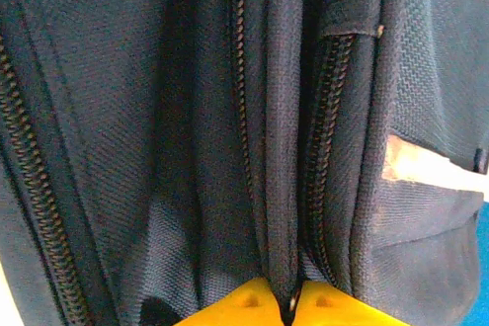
1. how far is the long zipper near (34, 180) in front of gripper along the direction its pointing
A rough figure will do.
6 millimeters
2. left/right + up/down from the gripper axis to the long zipper near (34, 180)
A: right: 57 millimeters, up: 30 millimeters
B: left: 57 millimeters, up: 30 millimeters
C: right: 57 millimeters, down: 30 millimeters
D: left: 57 millimeters, down: 30 millimeters
B: left: 57 millimeters, up: 30 millimeters
